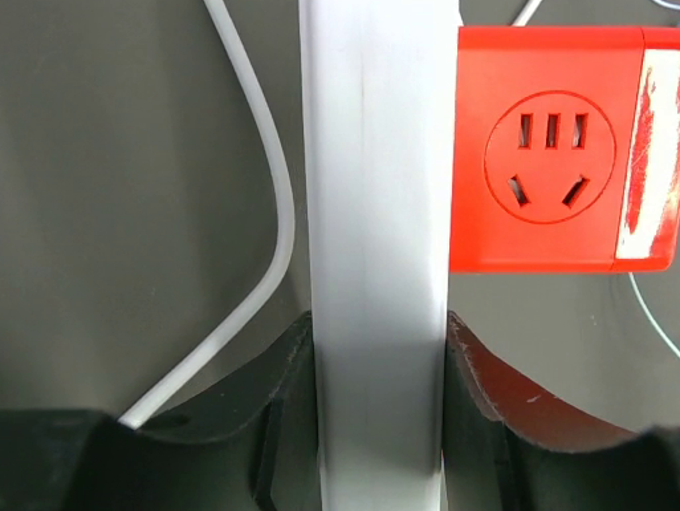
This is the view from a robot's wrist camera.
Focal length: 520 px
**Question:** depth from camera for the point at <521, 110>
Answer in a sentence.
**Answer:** The camera sees the point at <521, 110> at a depth of 11.4 centimeters.

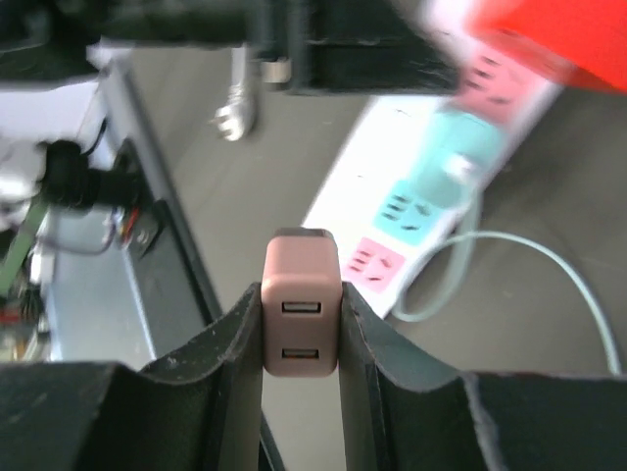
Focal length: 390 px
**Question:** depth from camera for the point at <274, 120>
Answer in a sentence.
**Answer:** The camera sees the point at <274, 120> at a depth of 38.3 centimeters.

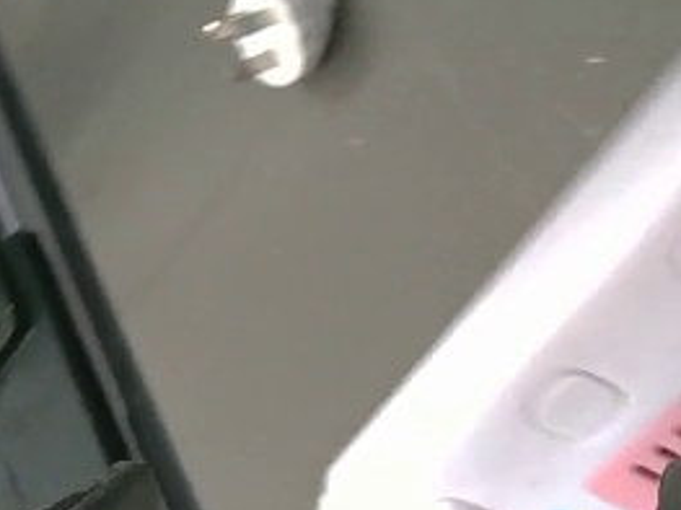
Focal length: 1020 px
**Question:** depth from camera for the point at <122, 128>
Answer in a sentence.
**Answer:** The camera sees the point at <122, 128> at a depth of 44.4 centimeters.

